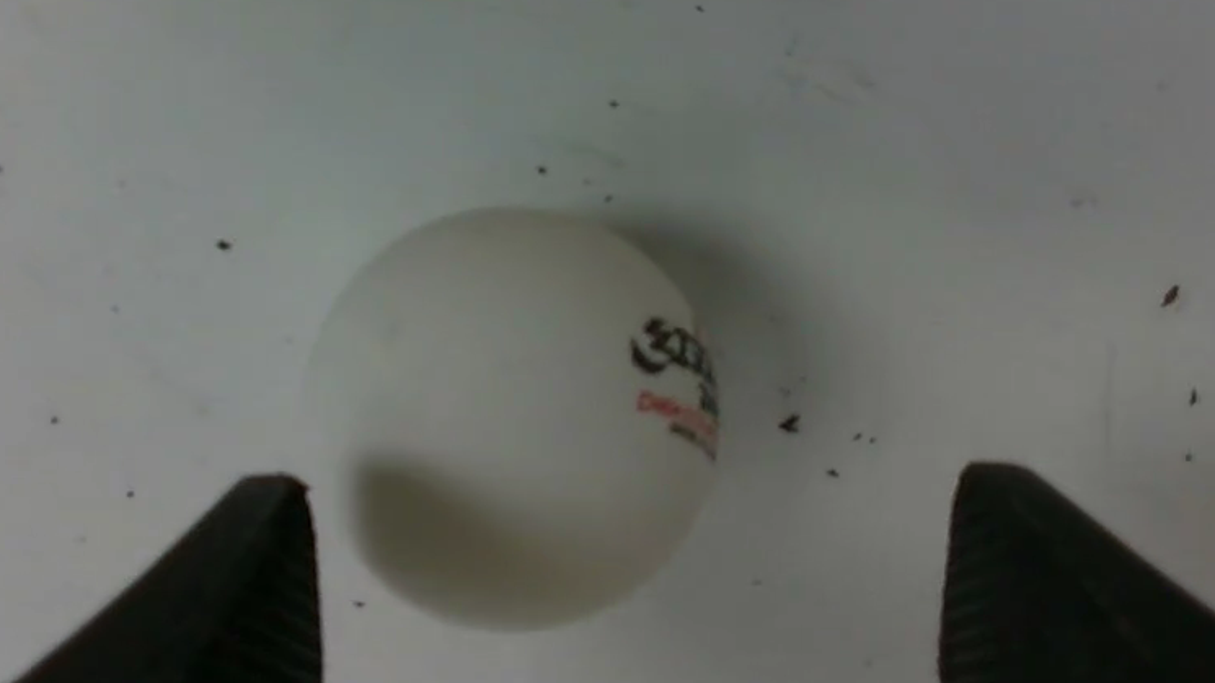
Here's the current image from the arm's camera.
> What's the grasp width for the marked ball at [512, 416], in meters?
About 0.036 meters, judging by the image.
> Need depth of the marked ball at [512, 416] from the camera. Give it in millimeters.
Around 127 millimeters.
